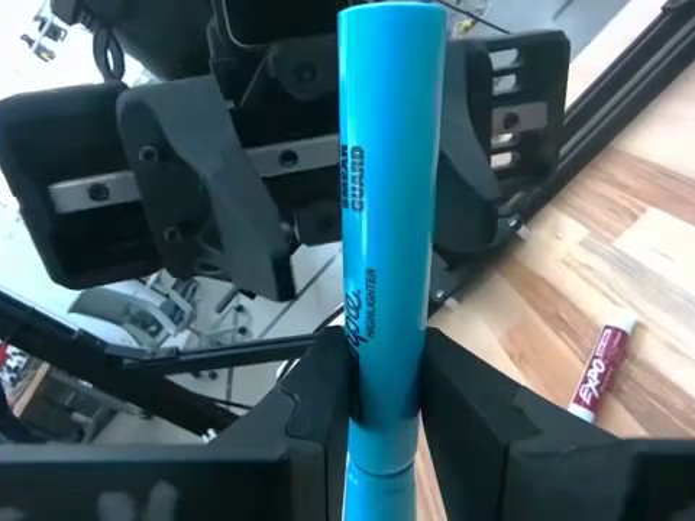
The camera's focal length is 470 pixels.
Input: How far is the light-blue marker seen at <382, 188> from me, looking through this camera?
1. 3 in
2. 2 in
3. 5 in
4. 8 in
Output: 1. 3 in
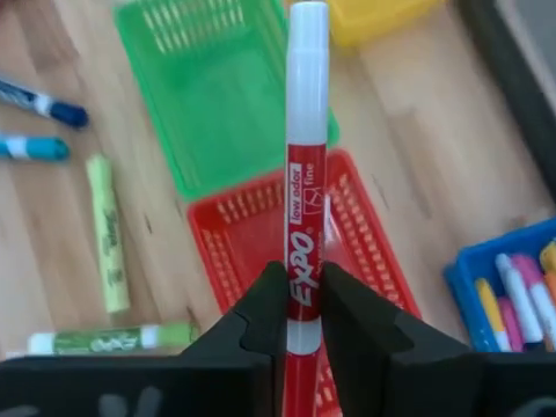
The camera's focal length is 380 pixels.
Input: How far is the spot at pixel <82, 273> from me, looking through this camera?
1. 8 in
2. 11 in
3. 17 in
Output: 2. 11 in
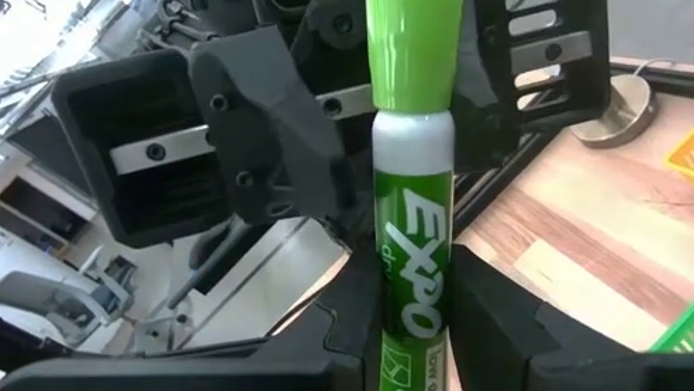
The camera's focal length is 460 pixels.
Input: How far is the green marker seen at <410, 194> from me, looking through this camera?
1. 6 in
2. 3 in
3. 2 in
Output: 2. 3 in
